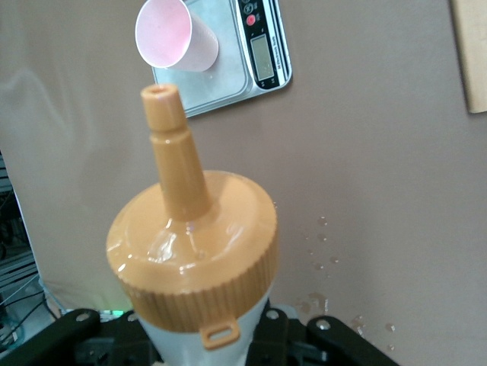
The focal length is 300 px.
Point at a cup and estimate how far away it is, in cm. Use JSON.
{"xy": [173, 40], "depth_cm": 32.9}
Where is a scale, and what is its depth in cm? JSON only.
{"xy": [251, 68], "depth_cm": 39.2}
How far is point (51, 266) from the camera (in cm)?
68.8
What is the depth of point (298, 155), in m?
0.410
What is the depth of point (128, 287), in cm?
7.5
